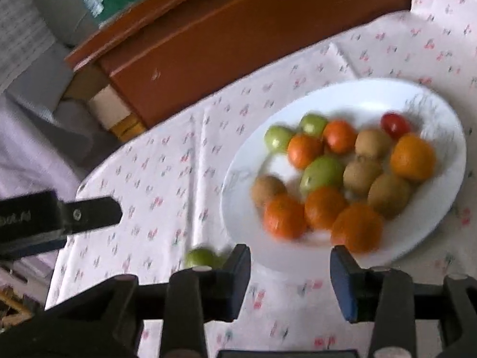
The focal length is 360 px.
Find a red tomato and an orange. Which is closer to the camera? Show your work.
Red tomato: at (393, 125), depth ≈ 26.5 cm
Orange: at (357, 229), depth ≈ 20.3 cm
Comparison: 20.3 < 26.5
Answer: orange
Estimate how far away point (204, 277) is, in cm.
9.5
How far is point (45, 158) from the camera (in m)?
0.554
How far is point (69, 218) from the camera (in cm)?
15.8
